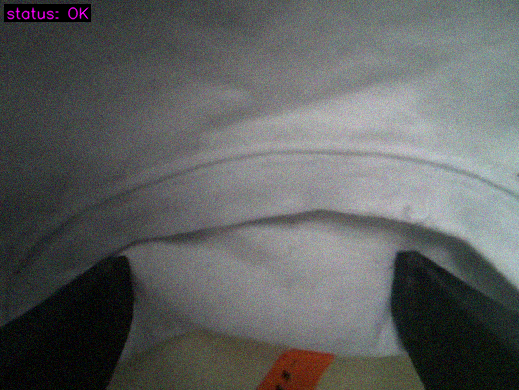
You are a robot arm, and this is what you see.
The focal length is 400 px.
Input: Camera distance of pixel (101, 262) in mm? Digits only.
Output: 110
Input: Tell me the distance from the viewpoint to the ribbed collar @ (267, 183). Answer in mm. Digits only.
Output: 106
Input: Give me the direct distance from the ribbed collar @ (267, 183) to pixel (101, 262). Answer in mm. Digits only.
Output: 50
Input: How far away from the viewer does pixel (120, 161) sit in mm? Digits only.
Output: 108
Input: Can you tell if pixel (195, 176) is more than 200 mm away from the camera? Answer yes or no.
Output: No
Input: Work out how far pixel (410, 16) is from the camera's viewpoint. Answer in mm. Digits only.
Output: 91
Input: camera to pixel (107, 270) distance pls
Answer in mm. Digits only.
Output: 104
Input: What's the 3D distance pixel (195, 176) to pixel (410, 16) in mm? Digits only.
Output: 64
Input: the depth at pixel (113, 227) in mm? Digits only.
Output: 117
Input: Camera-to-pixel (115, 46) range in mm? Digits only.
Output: 101
